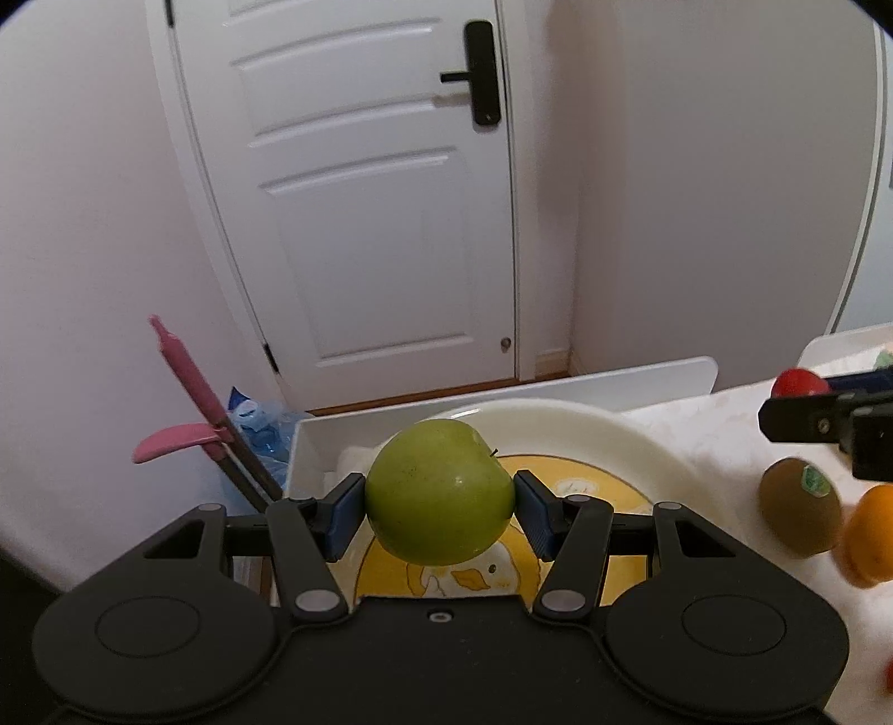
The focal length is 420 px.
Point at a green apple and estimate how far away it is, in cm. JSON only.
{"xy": [438, 489], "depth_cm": 12.5}
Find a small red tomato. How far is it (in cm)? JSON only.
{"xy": [798, 381], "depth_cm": 12.3}
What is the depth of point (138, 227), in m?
0.645
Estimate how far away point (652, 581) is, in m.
0.061
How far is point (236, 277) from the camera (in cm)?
102.6
